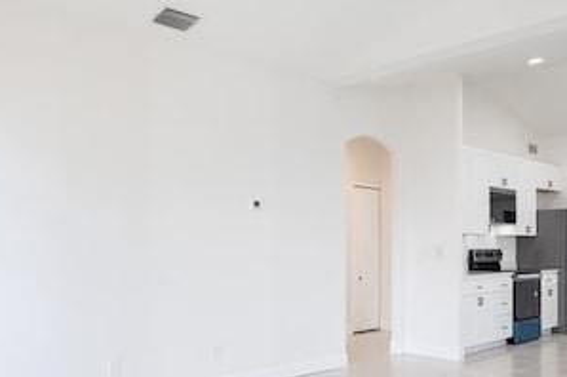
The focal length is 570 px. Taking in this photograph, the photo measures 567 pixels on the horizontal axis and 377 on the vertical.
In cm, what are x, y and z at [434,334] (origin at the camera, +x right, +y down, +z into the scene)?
(167, 162, 612)

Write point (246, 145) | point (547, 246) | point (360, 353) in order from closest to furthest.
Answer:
point (246, 145), point (360, 353), point (547, 246)

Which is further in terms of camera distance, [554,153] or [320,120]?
[554,153]

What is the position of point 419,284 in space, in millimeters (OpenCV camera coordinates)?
(1539, 1099, 6330)

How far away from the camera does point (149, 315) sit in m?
4.29

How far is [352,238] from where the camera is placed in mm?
7959

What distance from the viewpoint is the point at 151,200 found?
14.4ft

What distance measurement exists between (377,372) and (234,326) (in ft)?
5.18

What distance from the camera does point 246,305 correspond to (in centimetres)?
494

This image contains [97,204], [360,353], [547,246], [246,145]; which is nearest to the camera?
[97,204]

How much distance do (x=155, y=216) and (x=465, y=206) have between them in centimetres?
361

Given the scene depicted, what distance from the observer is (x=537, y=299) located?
725 cm

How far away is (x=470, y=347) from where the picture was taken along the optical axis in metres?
6.30

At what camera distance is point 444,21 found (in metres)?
4.96

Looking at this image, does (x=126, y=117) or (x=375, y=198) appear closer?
(x=126, y=117)

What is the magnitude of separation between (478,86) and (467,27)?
2.79 meters

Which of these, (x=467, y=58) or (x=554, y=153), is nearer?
(x=467, y=58)

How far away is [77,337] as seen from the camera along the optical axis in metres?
3.90

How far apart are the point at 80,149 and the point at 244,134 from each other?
1504 millimetres

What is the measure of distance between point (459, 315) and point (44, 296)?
164 inches

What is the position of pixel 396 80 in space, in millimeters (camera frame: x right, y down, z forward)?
(1171, -1086, 6019)

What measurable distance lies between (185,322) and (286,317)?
1.12m

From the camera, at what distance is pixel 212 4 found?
14.2 feet
